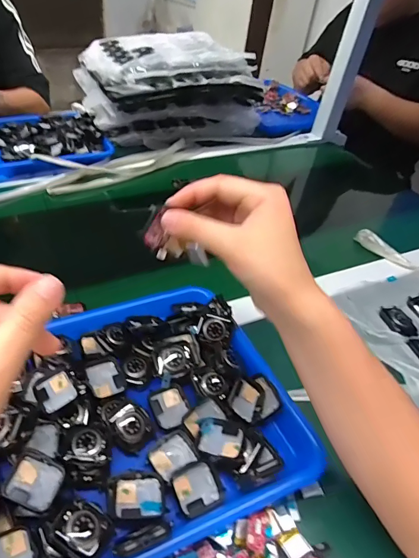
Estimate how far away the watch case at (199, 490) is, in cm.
32.6
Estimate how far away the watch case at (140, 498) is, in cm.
31.8
